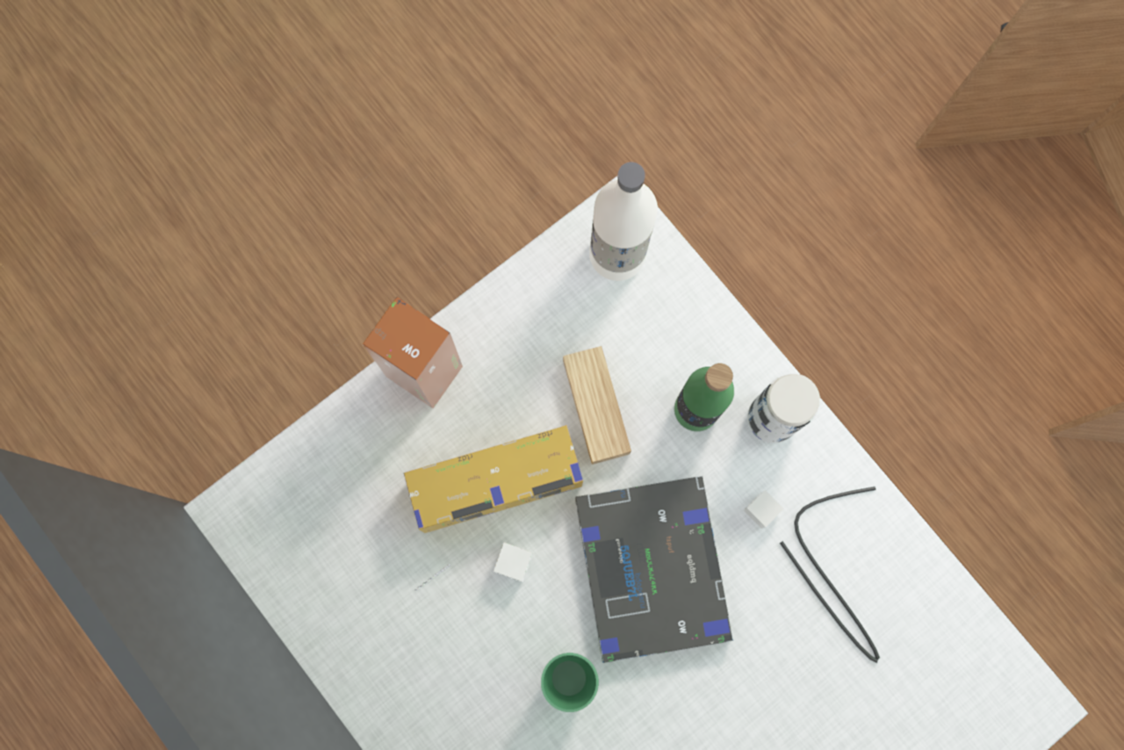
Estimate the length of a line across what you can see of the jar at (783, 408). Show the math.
Real span: about 6.3 cm
Edges: (764, 389), (802, 427)
Span in pixels = sqrt((802 - 764)^2 + (427 - 389)^2) = 54 px
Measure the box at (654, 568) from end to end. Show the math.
Real span: about 20.9 cm
Edges: (640, 485), (668, 652)
Span in pixels = sqrt((668 - 640)^2 + (652 - 485)^2) = 169 px
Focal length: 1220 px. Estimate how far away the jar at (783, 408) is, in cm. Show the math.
Depth = focal length * real span / span in pixels = 1220 * 6.3 / 54 = 142.3 cm
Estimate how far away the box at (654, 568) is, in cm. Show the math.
Depth = focal length * real span / span in pixels = 1220 * 20.9 / 169 = 150.9 cm
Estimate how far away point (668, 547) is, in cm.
153.3
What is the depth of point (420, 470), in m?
1.51
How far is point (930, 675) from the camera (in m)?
1.53
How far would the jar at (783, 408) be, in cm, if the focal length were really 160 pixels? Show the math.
Depth = focal length * real span / span in pixels = 160 * 6.3 / 54 = 18.7 cm
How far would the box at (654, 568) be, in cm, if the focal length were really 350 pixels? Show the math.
Depth = focal length * real span / span in pixels = 350 * 20.9 / 169 = 43.3 cm
